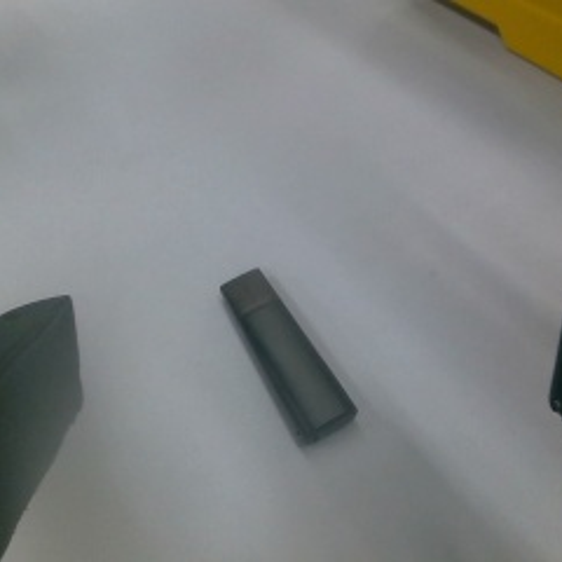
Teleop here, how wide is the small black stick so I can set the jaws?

about 0.018 metres

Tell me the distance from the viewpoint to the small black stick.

about 0.159 metres

